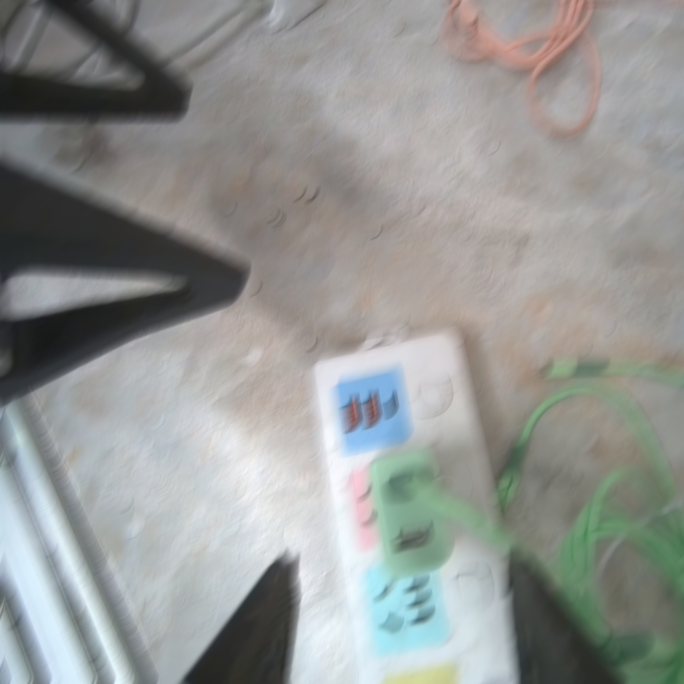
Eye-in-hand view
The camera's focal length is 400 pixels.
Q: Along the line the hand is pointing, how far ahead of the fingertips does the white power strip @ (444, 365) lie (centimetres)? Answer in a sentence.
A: That'd be 11.6 centimeters.
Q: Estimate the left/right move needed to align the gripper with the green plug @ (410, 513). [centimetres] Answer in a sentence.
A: My estimate is 0.5 centimeters to the right.
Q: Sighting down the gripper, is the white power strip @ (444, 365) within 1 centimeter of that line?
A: No
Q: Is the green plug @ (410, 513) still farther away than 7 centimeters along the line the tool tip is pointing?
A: No
